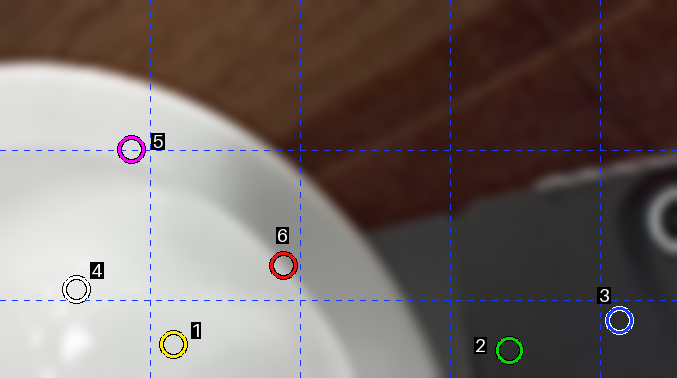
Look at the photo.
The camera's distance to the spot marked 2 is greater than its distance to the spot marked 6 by 307 mm.
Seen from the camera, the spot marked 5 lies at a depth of 135 mm.
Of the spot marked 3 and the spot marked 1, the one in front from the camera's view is the spot marked 1.
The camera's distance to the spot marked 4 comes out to 168 mm.
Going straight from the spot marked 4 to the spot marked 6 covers 77 mm.
